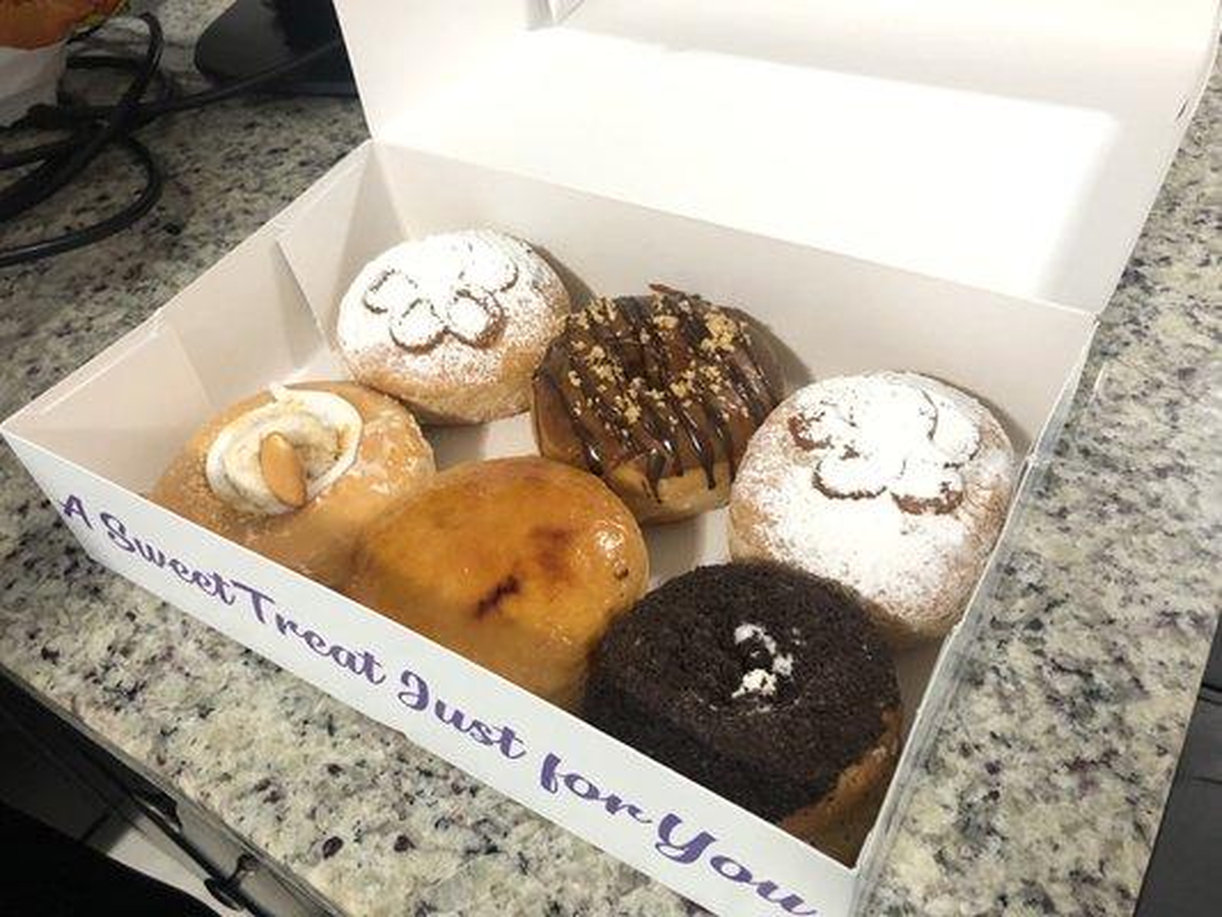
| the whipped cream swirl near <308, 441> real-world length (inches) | 2.2 |
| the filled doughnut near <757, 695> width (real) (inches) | 3.6 |
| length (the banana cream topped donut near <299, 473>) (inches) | 3.8 |
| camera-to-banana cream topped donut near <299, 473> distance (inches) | 22.3 |
